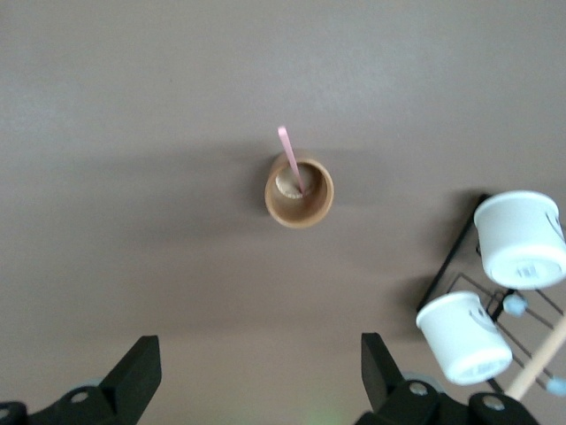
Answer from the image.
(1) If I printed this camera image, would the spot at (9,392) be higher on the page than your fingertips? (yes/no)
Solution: no
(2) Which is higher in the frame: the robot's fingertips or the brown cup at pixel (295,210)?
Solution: the brown cup at pixel (295,210)
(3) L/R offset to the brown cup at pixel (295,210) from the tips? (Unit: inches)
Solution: right 1.1 inches
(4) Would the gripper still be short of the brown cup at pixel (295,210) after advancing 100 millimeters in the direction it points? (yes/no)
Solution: yes
